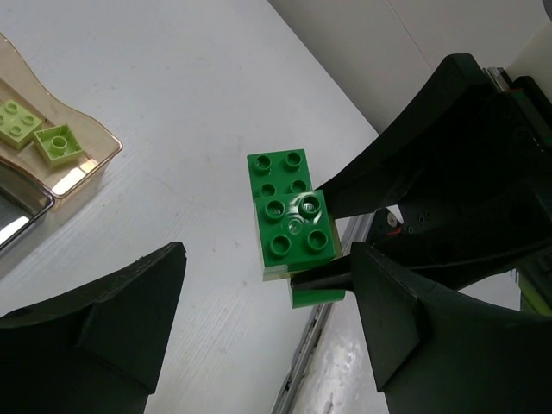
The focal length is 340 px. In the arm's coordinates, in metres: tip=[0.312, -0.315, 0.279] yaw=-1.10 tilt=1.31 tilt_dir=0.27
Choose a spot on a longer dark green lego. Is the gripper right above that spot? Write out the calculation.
Longer dark green lego: at (279, 172)
Going straight down, the gripper lands at: (265, 248)
Gap right in the picture: about 0.012 m
Gap up in the picture: about 0.044 m
Picture right, in the arm's axes = (cos(yaw), sin(yaw)) = (cos(-1.10), sin(-1.10)) = (0.454, -0.891)
Picture up, in the arm's axes = (-sin(yaw), cos(yaw)) = (0.891, 0.454)
Move = gap right * picture right + gap up * picture up = 0.012 * (0.454, -0.891) + 0.044 * (0.891, 0.454) = (0.045, 0.009) m
Goal = tip + move = (0.312, -0.315) + (0.045, 0.009) = (0.357, -0.306) m
Distance to move = sqrt(0.045^2 + 0.009^2) = 0.046 m
Lined up (within 0.02 m)? 0.046 >= 0.02, so no
